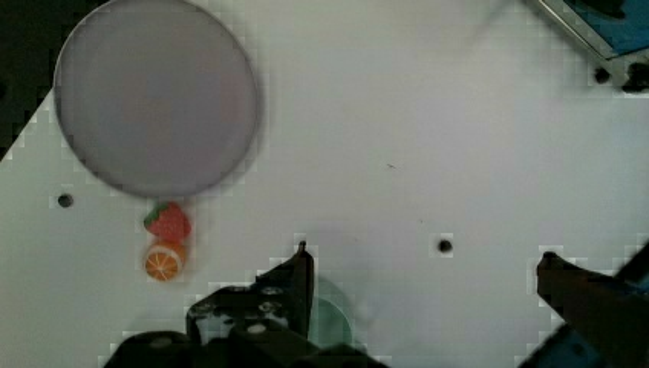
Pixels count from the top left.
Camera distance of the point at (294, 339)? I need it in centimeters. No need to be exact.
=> 10
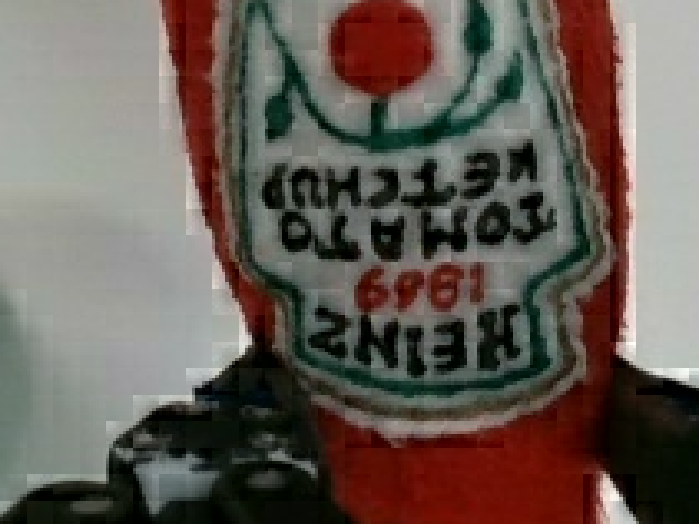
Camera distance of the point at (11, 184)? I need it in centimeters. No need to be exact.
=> 36
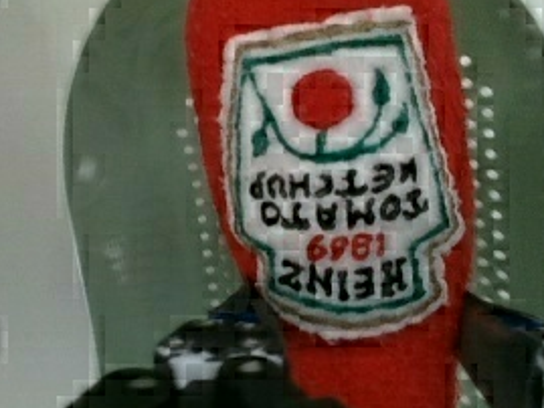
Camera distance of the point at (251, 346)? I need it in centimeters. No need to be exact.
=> 12
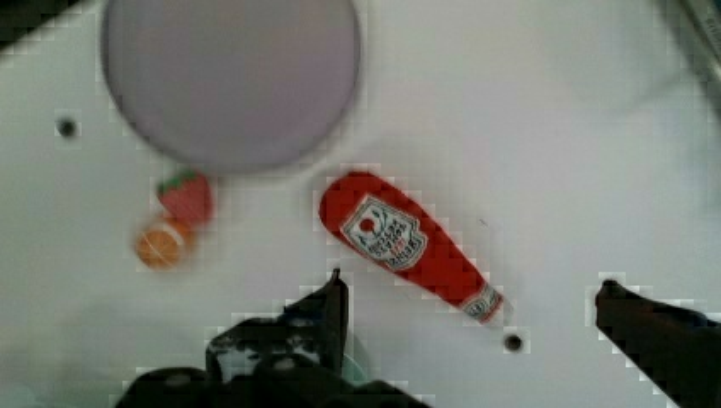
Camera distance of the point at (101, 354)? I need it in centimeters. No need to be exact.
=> 47
